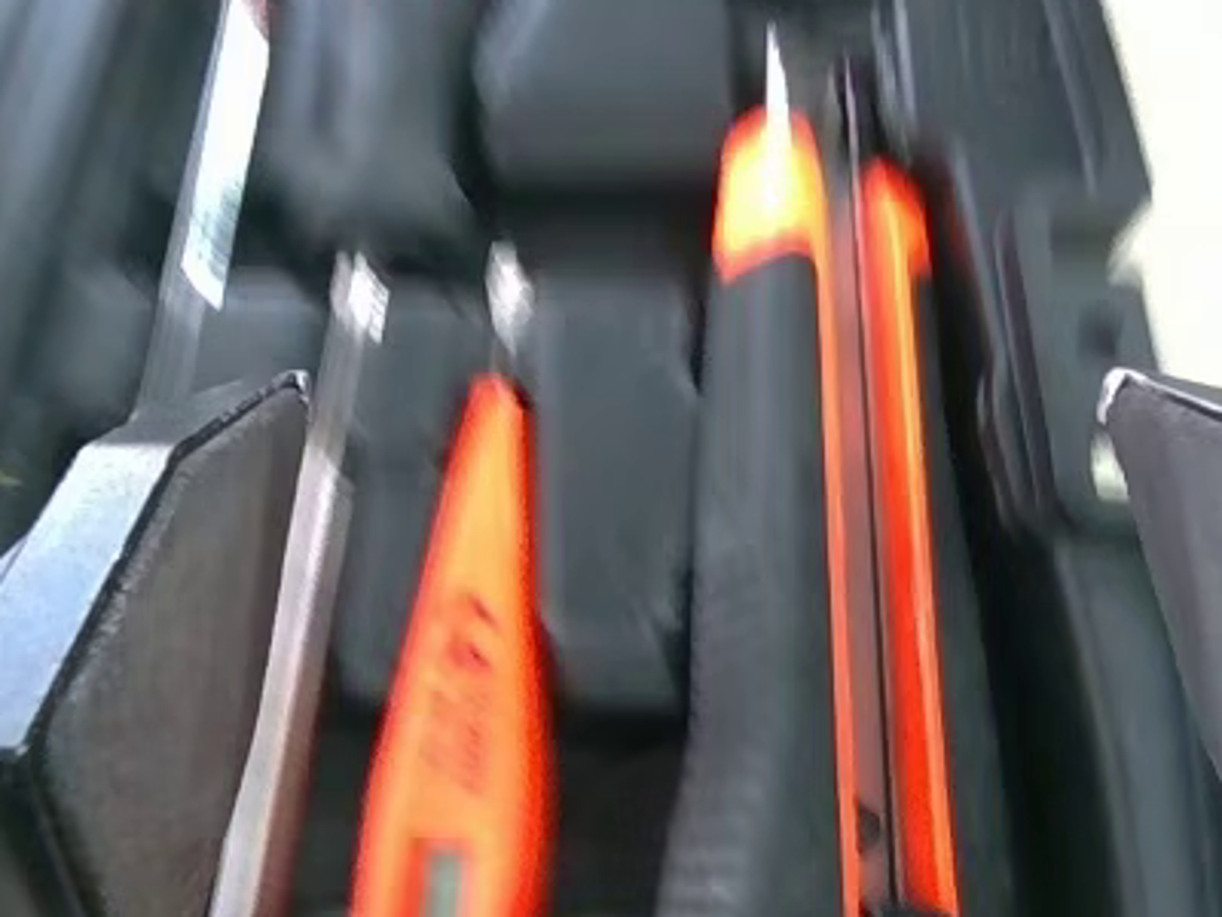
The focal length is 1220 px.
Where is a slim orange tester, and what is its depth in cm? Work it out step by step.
Position in the image: (447, 744)
Edges: (389, 697), (547, 715)
Size in pixels = sqrt((547 - 389)^2 + (715 - 697)^2) = 159 px
Physical size: about 1.7 cm
Depth = focal length * physical size / size in pixels = 1220 * 1.7 / 159 = 13.0 cm
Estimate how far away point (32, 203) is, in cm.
16.5
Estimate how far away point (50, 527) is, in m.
0.07
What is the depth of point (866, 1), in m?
0.18
